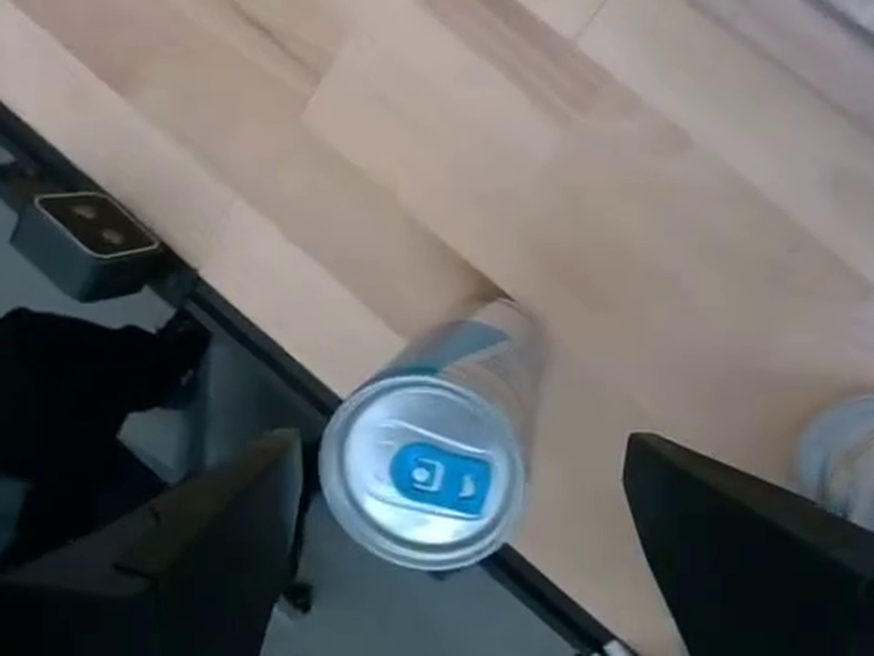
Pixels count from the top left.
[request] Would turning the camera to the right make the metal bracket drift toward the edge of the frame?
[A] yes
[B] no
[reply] A
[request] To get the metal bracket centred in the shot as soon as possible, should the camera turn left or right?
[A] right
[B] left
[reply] B
